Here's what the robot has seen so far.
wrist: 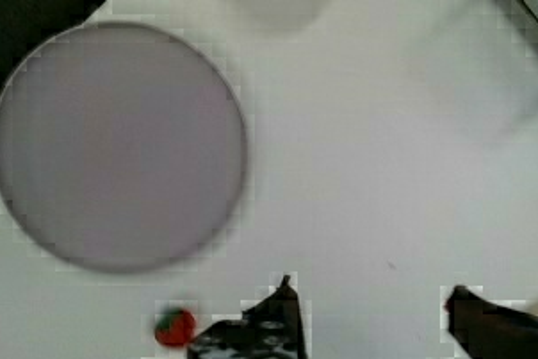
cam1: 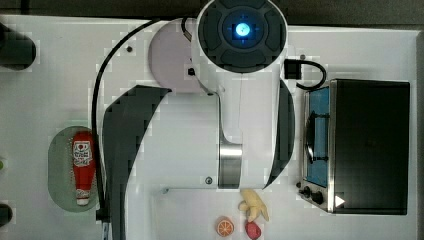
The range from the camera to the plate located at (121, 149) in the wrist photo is 20.9 inches.
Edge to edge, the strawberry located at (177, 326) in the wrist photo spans 1.6 inches.
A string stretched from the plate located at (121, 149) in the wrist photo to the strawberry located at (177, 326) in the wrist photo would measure 7.1 inches.
